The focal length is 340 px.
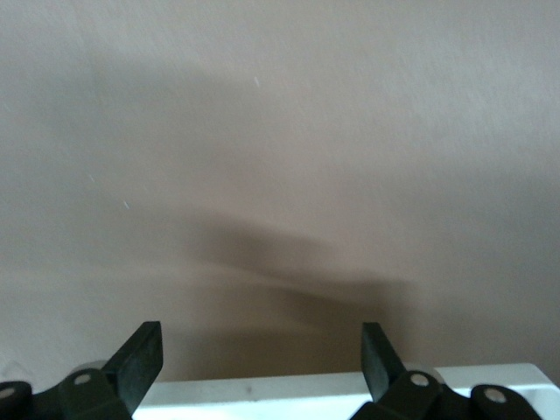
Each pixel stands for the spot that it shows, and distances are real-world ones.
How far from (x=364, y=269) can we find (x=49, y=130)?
20.8cm

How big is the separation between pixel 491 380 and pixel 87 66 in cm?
26.0

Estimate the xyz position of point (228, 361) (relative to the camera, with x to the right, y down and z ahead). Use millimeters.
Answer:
(-40, 109, 248)

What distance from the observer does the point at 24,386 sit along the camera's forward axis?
103 mm

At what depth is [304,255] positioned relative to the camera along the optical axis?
0.707 feet

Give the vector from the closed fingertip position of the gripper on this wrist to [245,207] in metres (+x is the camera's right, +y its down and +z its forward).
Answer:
(-0.012, -0.066, 0.042)

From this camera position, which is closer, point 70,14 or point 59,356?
point 70,14

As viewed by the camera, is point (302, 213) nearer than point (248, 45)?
No

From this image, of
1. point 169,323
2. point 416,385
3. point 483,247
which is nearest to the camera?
point 416,385

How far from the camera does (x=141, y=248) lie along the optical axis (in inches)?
8.62

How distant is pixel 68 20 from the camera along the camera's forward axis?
0.18 m

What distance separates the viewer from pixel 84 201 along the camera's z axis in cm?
21.0

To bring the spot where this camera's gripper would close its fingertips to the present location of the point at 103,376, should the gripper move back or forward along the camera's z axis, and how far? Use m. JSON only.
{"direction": "back", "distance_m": 0.056}

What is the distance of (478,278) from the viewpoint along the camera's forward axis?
0.21 meters

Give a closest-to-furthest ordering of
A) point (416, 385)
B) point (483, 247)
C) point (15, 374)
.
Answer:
point (416, 385) < point (483, 247) < point (15, 374)

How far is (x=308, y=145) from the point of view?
0.19 metres

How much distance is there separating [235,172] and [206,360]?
5.66 inches

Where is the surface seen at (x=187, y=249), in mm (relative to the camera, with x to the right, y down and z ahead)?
(-61, 23, 218)

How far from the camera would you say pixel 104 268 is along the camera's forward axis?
225 millimetres

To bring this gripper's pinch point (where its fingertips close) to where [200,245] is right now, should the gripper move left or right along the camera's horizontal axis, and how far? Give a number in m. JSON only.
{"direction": "left", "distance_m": 0.042}

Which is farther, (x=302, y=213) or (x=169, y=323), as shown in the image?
(x=169, y=323)

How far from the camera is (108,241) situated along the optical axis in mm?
218

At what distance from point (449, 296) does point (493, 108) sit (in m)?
0.12

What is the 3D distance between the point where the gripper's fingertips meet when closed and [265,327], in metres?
0.07

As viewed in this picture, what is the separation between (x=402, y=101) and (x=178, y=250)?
0.16m

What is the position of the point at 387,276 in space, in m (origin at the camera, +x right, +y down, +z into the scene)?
(0.067, 0.040, 0.218)

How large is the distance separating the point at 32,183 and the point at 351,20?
208mm
